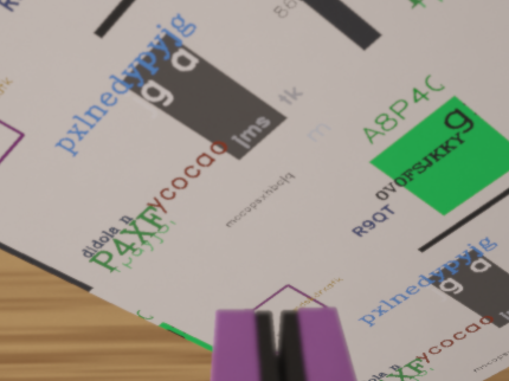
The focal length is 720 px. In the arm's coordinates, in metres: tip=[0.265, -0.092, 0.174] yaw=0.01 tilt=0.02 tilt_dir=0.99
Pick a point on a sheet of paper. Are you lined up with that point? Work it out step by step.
Sheet of paper: pixel (246, 73)
Spot straight below the gripper: (240, 45)
Offset right in the picture ~ 0.001 m
Offset up in the picture ~ -0.007 m
Picture right, in the arm's axes = (cos(yaw), sin(yaw)) = (cos(0.01), sin(0.01)) = (1.000, 0.010)
Picture up, in the arm's axes = (-sin(yaw), cos(yaw)) = (-0.010, 1.000)
Move = offset right * picture right + offset up * picture up = 0.001 * (1.000, 0.010) + (-0.007) * (-0.010, 1.000) = (0.001, -0.007) m
Target = tip + move = (0.265, -0.092) + (0.001, -0.007) = (0.266, -0.099) m
Distance to move = sqrt(0.001**2 + (-0.007)**2) = 0.007 m
Lined up (within 0.02 m)? 0.007 < 0.02, so yes
